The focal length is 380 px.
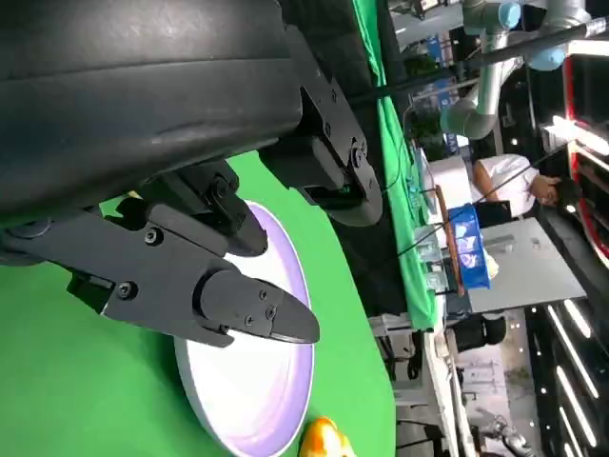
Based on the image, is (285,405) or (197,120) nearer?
(197,120)

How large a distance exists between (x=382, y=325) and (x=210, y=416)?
0.939 m

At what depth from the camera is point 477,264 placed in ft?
3.429

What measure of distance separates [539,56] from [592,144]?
5.004m

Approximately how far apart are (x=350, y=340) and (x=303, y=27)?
0.634m

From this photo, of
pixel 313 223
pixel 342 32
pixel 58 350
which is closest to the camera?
pixel 58 350

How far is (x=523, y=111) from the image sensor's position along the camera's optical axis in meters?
5.615

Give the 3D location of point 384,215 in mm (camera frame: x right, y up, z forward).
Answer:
(188, 36, 942)

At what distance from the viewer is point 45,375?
159mm

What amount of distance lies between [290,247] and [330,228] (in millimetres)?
233

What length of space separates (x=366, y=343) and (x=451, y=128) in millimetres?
1217

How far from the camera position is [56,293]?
172 mm

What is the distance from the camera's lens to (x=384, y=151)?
33.95 inches

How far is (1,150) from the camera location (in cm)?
4.9

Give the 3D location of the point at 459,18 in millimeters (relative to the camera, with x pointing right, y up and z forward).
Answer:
(561, 797, 1392)

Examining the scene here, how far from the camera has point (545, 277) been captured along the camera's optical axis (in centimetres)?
134.8

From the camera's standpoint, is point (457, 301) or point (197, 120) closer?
point (197, 120)

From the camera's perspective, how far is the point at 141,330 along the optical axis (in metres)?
0.212

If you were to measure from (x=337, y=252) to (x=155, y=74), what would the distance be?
553 mm

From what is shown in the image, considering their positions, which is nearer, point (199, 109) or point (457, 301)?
point (199, 109)

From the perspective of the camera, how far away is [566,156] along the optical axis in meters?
5.779

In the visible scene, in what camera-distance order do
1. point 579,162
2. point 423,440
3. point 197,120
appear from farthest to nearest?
point 579,162 → point 423,440 → point 197,120

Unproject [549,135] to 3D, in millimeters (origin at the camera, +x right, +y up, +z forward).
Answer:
(3653, 1441, 5650)
